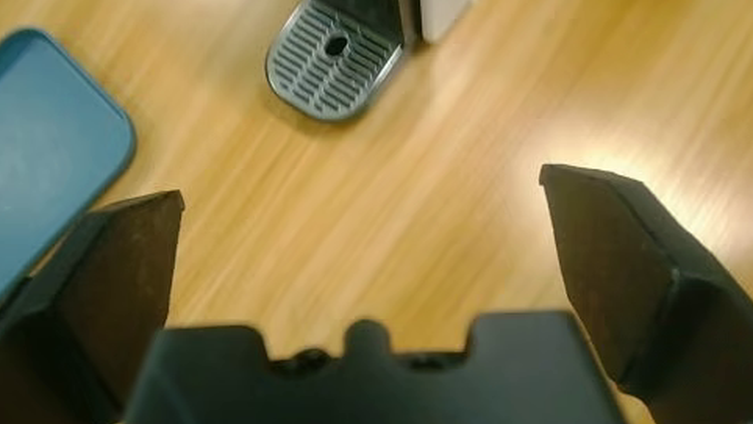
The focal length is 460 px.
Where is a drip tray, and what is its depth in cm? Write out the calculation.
Position in the image: (328, 61)
Edge pixels: (276, 38), (377, 91)
Size in pixels = sqrt((377 - 276)^2 + (91 - 38)^2) = 114 px
Actual size ≈ 8.4 cm
Distance from the camera = focal length * actual size / size in pixels = 460 * 8.4 / 114 = 33.9 cm
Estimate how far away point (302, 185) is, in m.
0.341
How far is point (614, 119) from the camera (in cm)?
31.3
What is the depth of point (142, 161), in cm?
36.4
